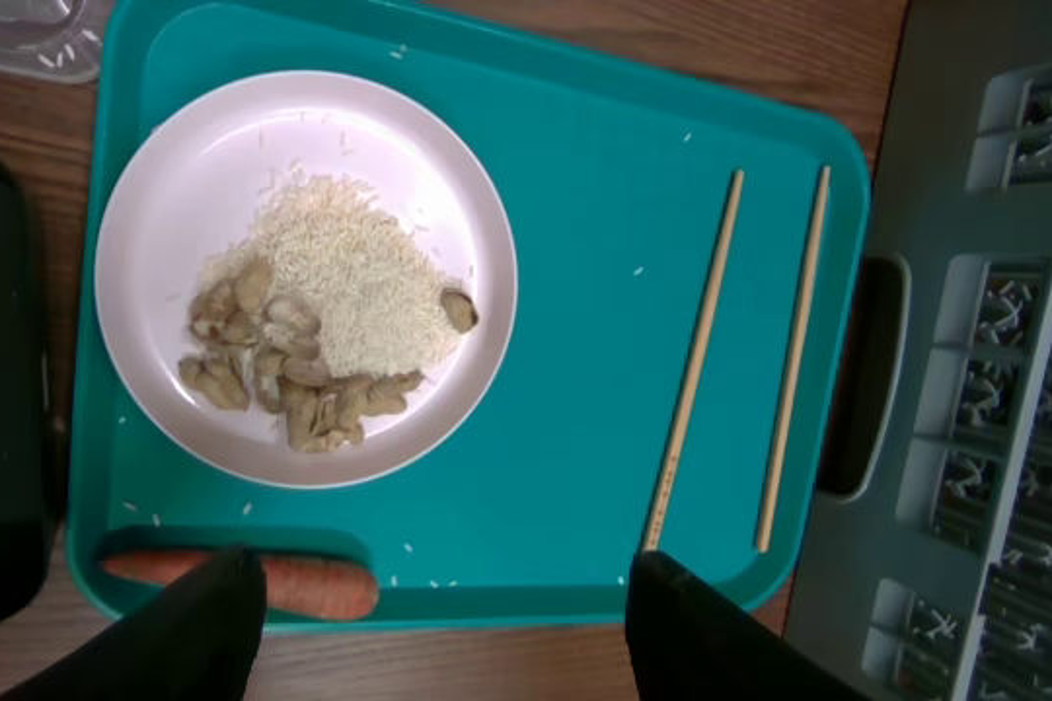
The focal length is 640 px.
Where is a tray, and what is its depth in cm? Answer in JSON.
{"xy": [495, 532], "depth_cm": 34.8}
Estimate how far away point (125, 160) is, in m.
0.269
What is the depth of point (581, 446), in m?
0.356
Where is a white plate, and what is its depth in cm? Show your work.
Location: (326, 123)
Opposite edges: (96, 279), (515, 279)
Size in the image = 515 − 96 = 419 px
True size ≈ 18.5 cm
Distance = focal length × true size ÷ size in the image = 640 × 18.5 ÷ 419 = 28.3 cm
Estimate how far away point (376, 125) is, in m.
0.290
